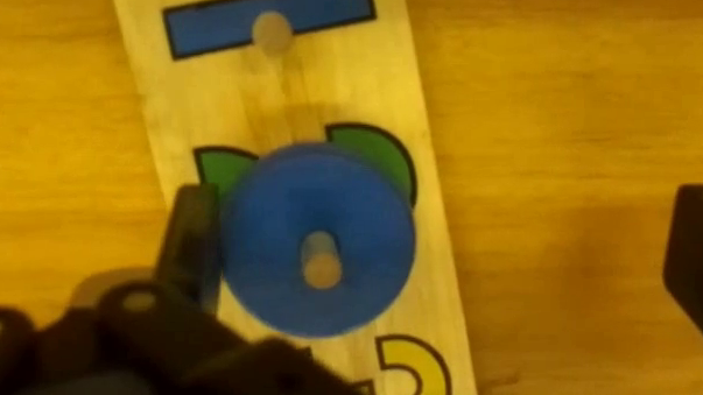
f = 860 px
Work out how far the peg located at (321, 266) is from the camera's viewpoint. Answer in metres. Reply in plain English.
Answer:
Looking through the camera, the peg located at (321, 266) is about 0.153 meters away.
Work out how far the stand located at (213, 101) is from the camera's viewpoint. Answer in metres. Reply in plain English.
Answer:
The stand located at (213, 101) is at a depth of 0.172 meters.
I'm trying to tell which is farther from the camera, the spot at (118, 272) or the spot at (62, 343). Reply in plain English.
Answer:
Between the spot at (118, 272) and the spot at (62, 343), the one lying at greater depth is the spot at (118, 272).
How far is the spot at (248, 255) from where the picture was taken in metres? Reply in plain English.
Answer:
The range from the camera to the spot at (248, 255) is 0.156 meters.
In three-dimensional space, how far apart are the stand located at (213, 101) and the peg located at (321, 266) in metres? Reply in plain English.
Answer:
Straight-line distance, the stand located at (213, 101) to the peg located at (321, 266): 0.043 meters.
